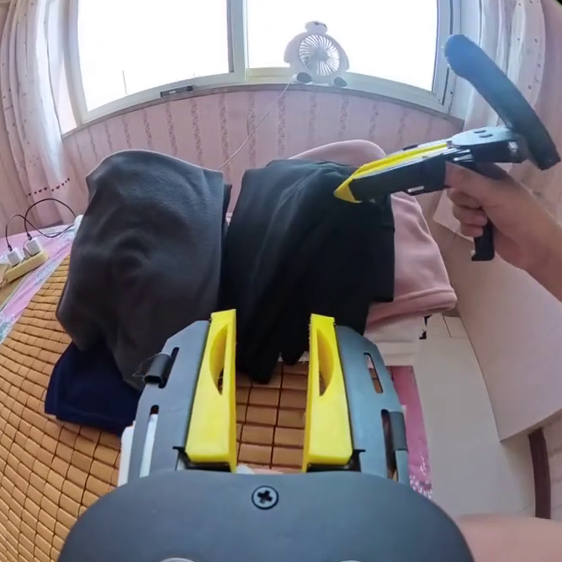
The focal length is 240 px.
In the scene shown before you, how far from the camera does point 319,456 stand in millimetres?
55

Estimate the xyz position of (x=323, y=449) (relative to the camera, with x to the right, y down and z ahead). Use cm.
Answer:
(1.3, 4.8, 5.6)

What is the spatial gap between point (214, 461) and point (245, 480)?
0.048ft

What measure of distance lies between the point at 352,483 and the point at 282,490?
0.057 ft

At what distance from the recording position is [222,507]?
0.118 feet

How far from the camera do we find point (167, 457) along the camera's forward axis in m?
0.050

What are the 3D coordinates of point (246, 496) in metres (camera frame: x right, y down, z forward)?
(-0.008, 0.049, 0.039)

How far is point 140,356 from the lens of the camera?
0.759 feet

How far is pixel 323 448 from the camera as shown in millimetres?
57

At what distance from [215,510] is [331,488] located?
0.028 m

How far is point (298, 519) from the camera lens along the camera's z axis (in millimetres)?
35

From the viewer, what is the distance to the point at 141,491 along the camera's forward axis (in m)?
0.036

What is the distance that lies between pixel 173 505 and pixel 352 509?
42 mm

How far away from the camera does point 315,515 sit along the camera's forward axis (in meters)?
0.035

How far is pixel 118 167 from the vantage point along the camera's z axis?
0.720 feet

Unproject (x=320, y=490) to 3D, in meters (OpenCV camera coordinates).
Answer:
(0.010, 0.048, 0.041)

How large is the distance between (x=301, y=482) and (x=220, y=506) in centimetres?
2.0
